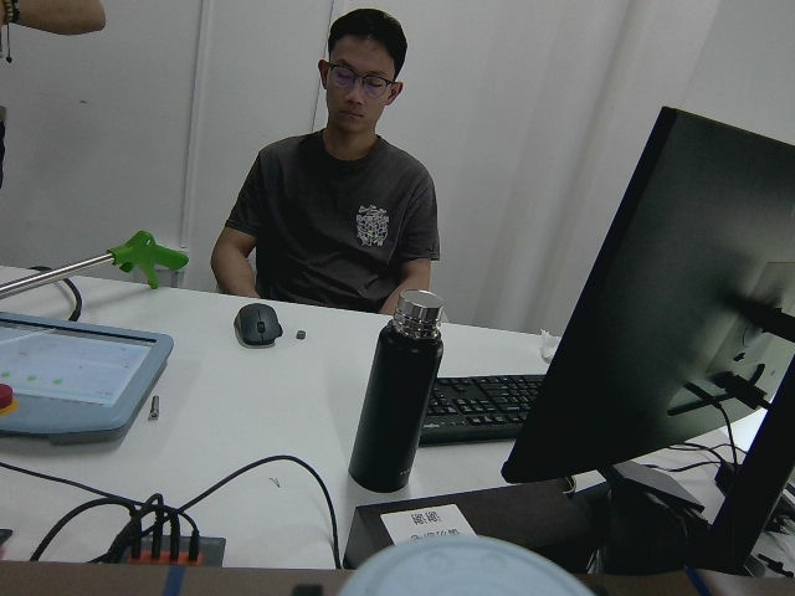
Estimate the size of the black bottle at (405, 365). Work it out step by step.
Real size ≈ 23.0 cm
Edges: (374, 489), (424, 290)
Size in the image = √((424 − 374)² + (489 − 290)²) = 205 px
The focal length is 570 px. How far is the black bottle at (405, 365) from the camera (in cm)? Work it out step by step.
Depth = focal length × real size ÷ size in the image = 570 × 23.0 ÷ 205 = 64.0 cm
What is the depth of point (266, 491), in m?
0.61
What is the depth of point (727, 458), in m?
0.86
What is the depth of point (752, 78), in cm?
161.7
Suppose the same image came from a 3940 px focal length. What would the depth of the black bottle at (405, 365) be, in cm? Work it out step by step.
Depth = focal length × real size ÷ size in the image = 3940 × 23.0 ÷ 205 = 442.0 cm
